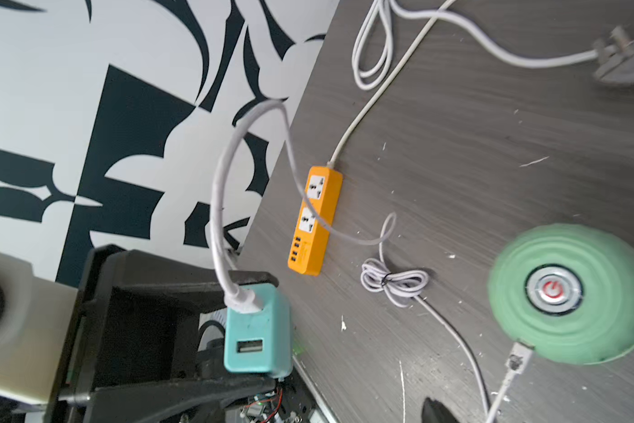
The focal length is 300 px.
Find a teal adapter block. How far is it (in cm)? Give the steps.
Pixel: (258, 348)
Edges: (226, 330), (292, 330)
Size in pixels = 292 − 226 = 66 px
True size ≈ 3.3 cm
Distance = focal length × true size / size in pixels = 300 × 3.3 / 66 = 15.0 cm
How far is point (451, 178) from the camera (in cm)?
35.7
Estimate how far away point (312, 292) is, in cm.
49.9
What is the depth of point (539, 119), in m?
0.301
